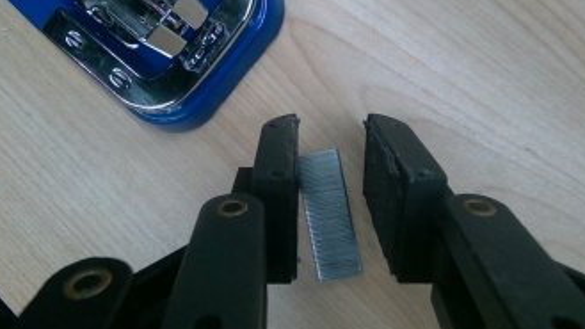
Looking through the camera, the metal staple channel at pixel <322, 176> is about 9.5 centimeters away.
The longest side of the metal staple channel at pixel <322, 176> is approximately 3.0 centimeters.
